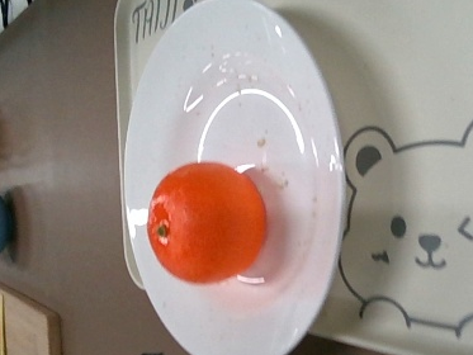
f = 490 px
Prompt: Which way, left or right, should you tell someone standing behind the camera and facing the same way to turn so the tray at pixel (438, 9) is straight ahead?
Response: Right.

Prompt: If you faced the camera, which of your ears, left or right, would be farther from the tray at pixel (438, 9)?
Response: Right.

